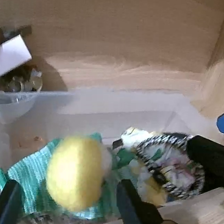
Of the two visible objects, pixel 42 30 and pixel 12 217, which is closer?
pixel 12 217

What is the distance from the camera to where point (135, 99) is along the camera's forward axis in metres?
0.29

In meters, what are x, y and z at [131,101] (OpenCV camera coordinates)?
(0.026, -0.013, 0.288)

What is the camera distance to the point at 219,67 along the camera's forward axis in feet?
1.54

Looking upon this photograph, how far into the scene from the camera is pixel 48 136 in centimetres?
25.6

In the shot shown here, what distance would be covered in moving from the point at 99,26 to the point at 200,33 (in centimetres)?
24.8

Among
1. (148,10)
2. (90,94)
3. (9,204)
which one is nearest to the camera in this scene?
(9,204)

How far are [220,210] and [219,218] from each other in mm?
13

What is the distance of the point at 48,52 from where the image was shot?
32.1cm

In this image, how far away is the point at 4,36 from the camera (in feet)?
0.76

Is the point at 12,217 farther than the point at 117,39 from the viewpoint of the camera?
No

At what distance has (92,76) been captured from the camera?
0.39 meters

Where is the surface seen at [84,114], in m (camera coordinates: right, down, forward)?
(-0.035, 0.003, 0.269)

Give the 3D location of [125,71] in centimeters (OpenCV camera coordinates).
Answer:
(2.7, -7.9, 41.3)

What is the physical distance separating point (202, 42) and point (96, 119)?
13.43 inches

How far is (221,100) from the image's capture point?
47.3 centimetres

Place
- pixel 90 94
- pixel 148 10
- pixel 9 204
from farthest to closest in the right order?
pixel 148 10, pixel 90 94, pixel 9 204

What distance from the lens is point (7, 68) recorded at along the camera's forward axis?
0.779ft

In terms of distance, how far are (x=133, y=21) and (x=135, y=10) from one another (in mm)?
21

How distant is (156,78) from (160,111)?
160mm

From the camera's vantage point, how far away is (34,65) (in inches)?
12.56

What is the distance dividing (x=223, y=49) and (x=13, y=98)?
1.539 ft

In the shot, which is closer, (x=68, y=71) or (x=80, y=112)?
(x=80, y=112)
